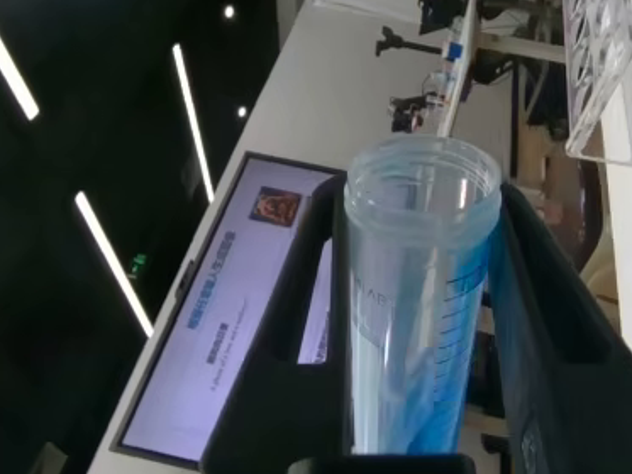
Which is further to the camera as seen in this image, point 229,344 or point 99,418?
point 99,418

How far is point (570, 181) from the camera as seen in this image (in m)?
1.264

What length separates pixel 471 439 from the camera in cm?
300.7

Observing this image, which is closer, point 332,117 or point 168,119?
point 332,117

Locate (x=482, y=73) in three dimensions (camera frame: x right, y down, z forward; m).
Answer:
(1.006, -0.987, 3.189)

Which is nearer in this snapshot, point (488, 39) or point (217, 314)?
point (488, 39)

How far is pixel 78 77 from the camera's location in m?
4.528

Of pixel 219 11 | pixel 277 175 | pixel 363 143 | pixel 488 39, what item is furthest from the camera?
pixel 219 11

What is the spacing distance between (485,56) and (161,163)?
11.362ft

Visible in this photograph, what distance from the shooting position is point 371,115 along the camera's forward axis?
4.166 metres

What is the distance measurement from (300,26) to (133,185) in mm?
2133

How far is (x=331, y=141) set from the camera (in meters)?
4.018

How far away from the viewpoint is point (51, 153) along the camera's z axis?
4439 mm

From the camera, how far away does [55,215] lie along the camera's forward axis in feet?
15.018

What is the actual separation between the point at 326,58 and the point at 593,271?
3728mm

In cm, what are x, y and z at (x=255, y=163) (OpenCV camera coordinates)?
(-38.4, -48.0, 359.6)

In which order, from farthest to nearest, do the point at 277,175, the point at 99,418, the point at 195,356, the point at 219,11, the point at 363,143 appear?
the point at 219,11 > the point at 99,418 > the point at 363,143 > the point at 277,175 > the point at 195,356

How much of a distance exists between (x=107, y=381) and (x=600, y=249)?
16.649 ft

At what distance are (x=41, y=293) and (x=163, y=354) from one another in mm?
2114

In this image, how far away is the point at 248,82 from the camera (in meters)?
6.254

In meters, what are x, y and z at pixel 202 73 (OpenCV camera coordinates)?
(-1.163, -1.703, 5.771)

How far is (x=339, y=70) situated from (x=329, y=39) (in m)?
0.408

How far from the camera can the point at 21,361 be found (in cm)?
452.7
